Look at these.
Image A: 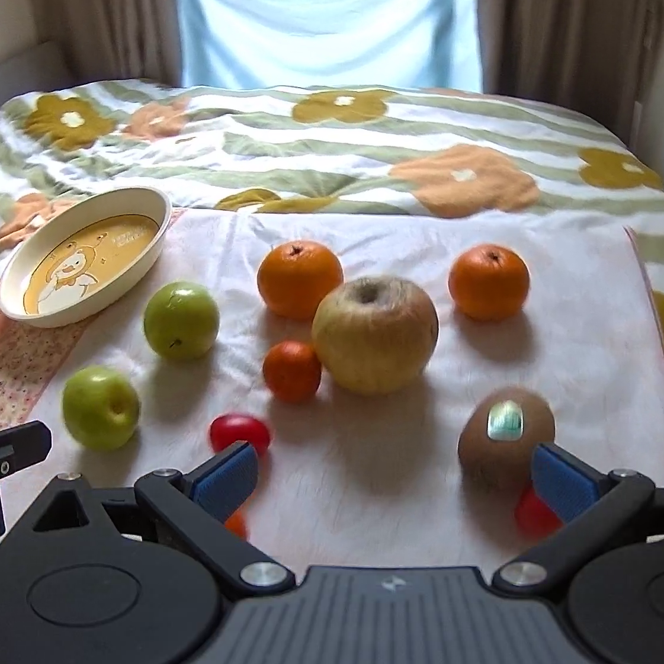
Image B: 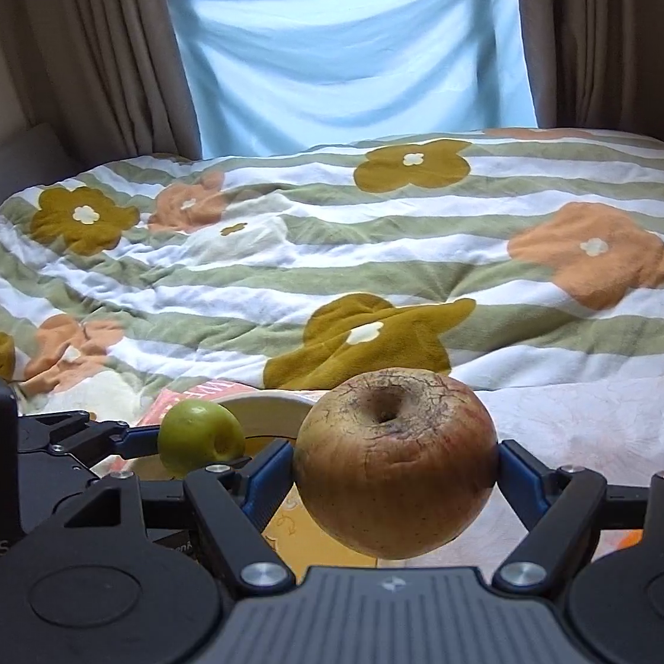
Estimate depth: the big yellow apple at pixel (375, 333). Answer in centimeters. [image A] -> approximately 23.4cm
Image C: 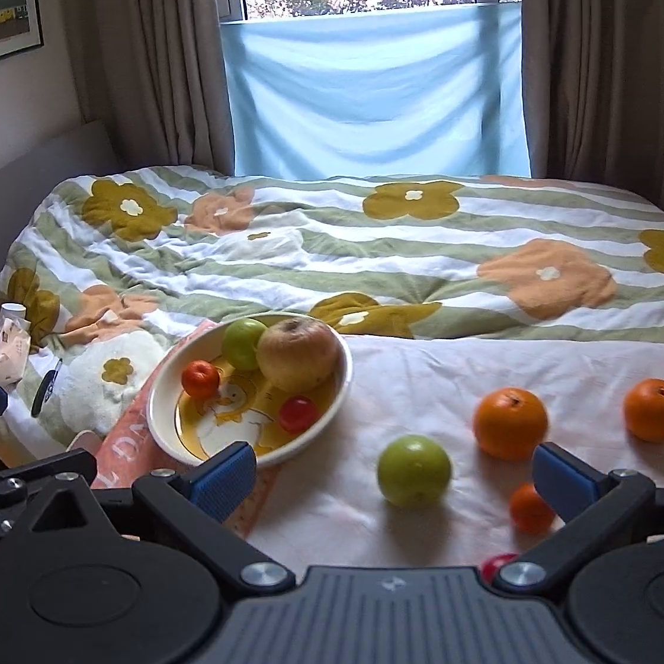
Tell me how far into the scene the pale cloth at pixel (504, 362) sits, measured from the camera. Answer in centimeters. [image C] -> approximately 42.3cm
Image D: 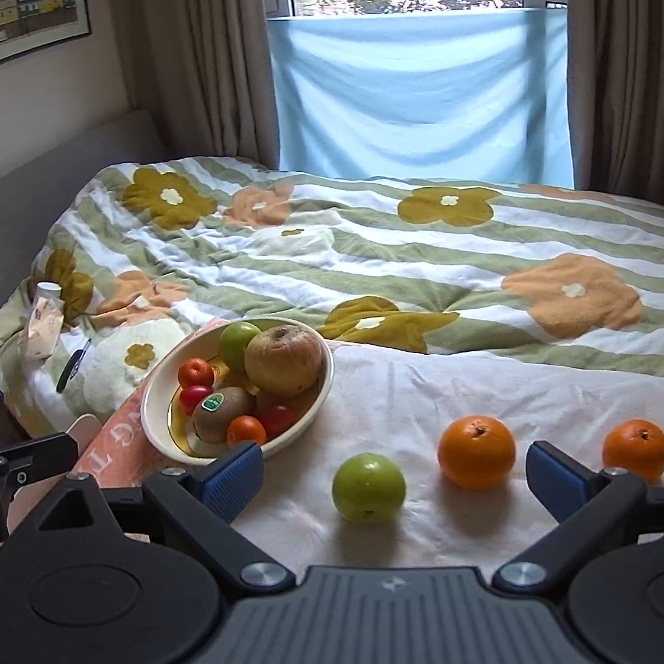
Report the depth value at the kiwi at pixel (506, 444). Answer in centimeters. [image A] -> approximately 20.9cm
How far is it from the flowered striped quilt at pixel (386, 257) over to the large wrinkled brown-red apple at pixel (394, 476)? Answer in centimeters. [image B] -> approximately 65.2cm
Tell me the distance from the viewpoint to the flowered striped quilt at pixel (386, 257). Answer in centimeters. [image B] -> approximately 74.0cm
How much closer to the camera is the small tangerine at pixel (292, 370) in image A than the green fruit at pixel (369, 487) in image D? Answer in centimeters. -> 4.4cm
